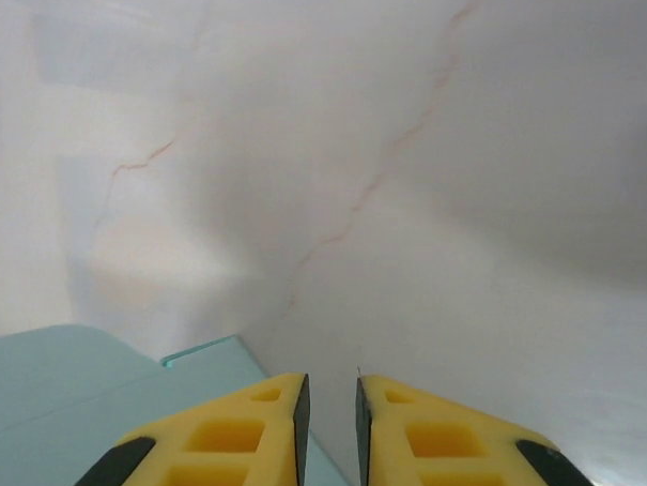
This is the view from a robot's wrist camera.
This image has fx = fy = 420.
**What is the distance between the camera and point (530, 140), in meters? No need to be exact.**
0.11 m

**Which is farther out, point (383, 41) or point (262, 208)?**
point (262, 208)

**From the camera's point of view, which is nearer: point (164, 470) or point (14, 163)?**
point (164, 470)

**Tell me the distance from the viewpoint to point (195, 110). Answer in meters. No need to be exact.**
0.20 m

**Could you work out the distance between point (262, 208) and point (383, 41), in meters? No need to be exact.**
0.08 m

